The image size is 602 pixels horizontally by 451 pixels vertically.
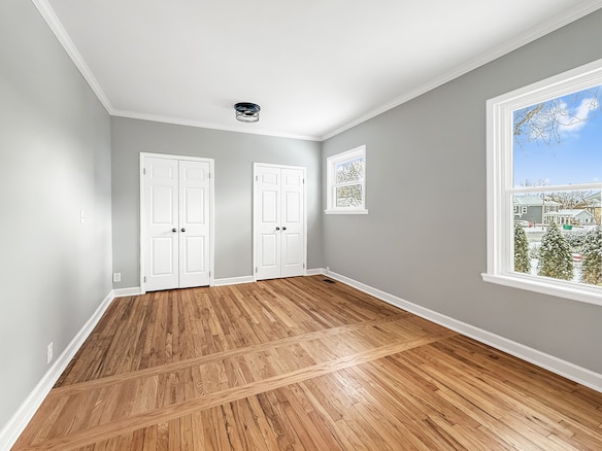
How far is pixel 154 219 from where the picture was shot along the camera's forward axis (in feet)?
14.0

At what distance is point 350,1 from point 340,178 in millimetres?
3206

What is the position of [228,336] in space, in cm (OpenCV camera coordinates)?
(-71, 108, 279)

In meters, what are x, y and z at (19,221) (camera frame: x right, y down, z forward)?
(-1.61, -0.02, 1.64)

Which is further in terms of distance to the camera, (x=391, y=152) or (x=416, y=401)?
(x=391, y=152)

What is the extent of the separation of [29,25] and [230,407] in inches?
106

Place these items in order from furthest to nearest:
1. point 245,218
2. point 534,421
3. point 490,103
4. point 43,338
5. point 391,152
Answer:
point 245,218 → point 391,152 → point 490,103 → point 43,338 → point 534,421

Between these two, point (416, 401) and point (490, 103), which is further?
point (490, 103)

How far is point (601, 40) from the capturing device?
175 cm

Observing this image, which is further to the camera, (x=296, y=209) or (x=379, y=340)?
(x=296, y=209)

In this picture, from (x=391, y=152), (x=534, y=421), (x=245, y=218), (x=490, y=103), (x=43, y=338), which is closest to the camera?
(x=534, y=421)

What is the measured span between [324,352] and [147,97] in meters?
3.63

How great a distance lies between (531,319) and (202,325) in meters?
3.05

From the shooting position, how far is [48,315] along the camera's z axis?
2.01 m

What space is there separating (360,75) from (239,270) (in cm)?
349

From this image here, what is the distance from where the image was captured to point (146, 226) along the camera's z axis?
4239 millimetres

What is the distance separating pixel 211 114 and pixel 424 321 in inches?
156

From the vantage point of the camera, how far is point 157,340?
107 inches

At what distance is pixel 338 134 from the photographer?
477cm

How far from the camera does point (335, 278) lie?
5.01m

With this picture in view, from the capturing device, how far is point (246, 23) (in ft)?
6.93

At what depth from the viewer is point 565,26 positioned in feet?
6.29

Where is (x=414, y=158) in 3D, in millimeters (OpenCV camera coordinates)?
(1371, -815, 3249)
